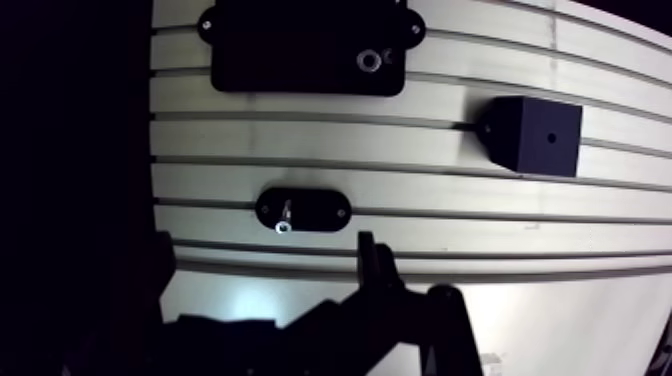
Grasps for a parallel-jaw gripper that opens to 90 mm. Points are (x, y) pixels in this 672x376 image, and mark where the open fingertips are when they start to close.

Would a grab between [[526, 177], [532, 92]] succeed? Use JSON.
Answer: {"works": true}

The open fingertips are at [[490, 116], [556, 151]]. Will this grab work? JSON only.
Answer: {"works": false, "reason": "finger_hits_object"}

